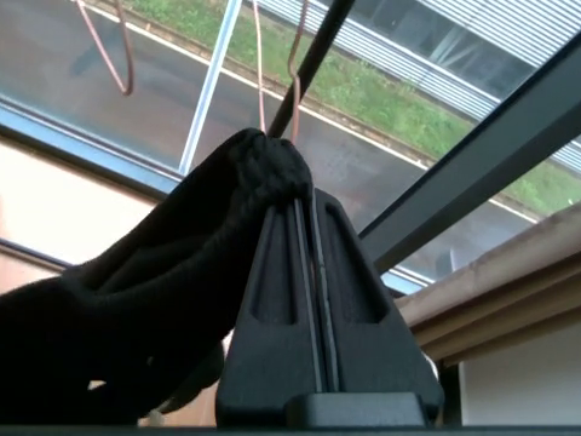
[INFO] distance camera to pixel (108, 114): 1.3m
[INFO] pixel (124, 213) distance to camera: 1.3m
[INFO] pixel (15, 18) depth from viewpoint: 1.1m
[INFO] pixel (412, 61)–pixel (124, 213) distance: 1.0m
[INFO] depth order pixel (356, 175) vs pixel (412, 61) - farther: pixel (356, 175)
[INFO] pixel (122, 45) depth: 1.1m
